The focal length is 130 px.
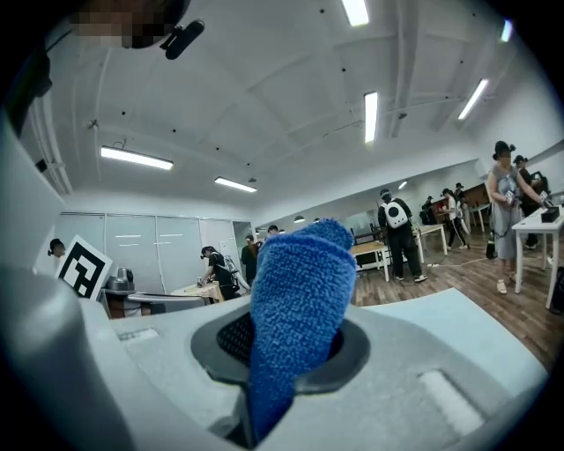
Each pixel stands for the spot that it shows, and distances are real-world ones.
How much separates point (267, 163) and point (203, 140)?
183.0 centimetres

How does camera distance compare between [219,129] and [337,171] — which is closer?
[219,129]

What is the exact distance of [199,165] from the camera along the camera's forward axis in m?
2.752

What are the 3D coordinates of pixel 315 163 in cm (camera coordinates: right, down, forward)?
(92.9, -192.1, 374.1)

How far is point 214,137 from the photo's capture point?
2270 millimetres

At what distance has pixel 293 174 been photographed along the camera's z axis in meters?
4.079

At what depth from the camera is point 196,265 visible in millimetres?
2716

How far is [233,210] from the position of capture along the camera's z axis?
4.122 m

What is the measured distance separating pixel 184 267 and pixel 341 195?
429.2 cm

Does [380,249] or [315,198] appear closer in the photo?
[380,249]

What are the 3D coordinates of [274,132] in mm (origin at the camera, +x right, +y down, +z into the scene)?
(-216, -2070, 2553)

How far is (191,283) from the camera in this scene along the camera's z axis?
8.172ft

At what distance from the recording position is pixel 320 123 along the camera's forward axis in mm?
2442

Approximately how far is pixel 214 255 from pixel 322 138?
2.928 metres

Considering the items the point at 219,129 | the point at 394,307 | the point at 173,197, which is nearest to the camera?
the point at 394,307

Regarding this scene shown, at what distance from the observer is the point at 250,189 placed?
3.204 meters

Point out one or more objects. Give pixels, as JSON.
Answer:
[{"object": "blue cloth", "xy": [296, 305]}]

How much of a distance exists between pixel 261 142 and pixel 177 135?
1.791 meters
